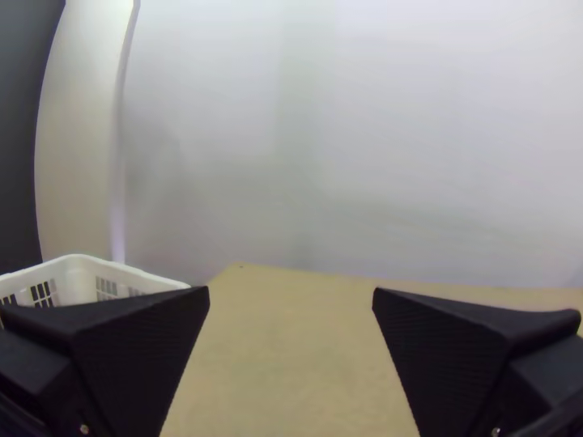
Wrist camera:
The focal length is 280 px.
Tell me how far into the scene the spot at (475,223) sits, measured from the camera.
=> Along the camera's viewing axis, the spot at (475,223) is 57 centimeters out.
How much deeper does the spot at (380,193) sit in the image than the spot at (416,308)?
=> The additional distance from the camera to the spot at (380,193), beyond the spot at (416,308), is 53 centimeters.
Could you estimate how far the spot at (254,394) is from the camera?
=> The camera sees the spot at (254,394) at a depth of 23 centimeters.
